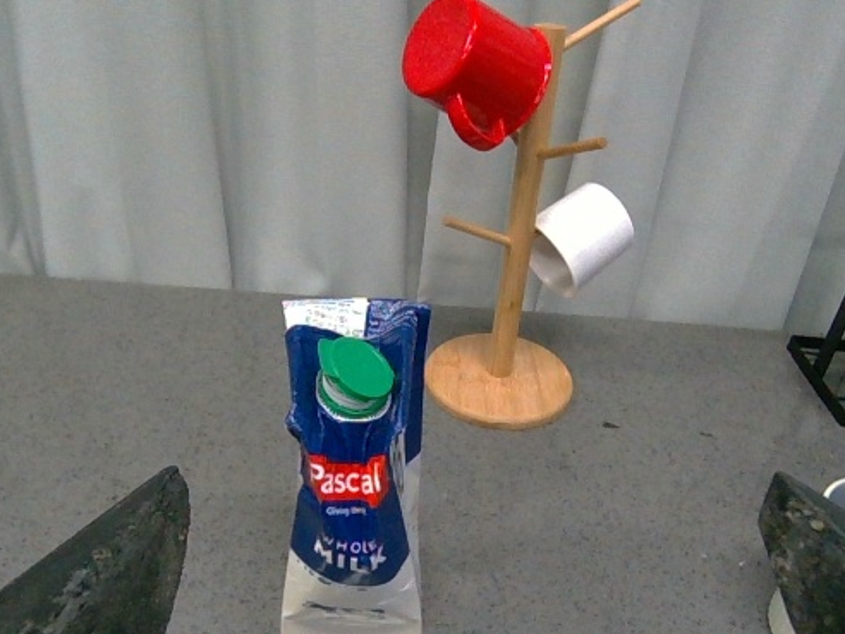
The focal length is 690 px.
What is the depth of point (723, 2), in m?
0.559
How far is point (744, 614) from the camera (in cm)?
42.0
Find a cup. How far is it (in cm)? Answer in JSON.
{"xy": [478, 64], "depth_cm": 40.2}
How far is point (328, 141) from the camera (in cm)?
63.7
